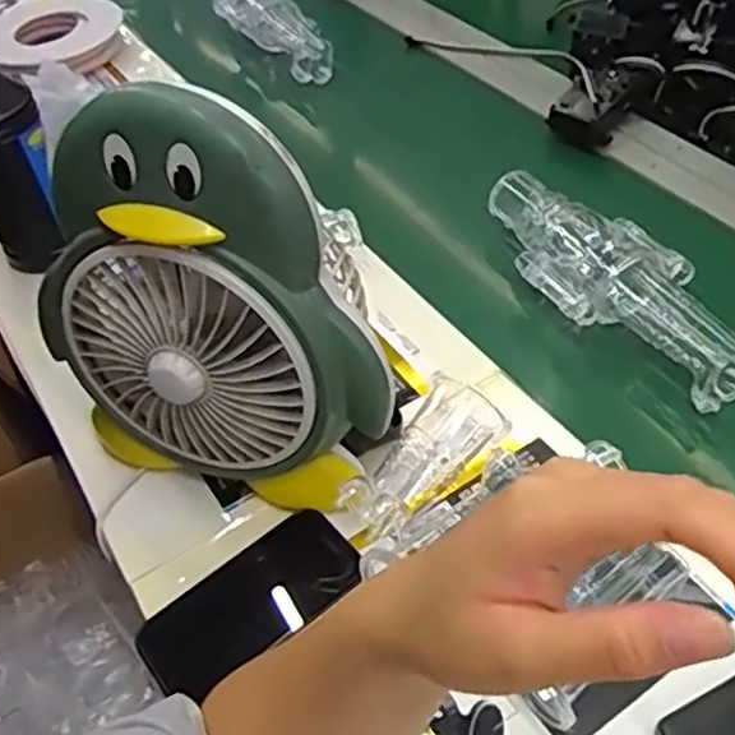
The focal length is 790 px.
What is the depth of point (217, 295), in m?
0.470
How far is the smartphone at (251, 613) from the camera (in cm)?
53.5
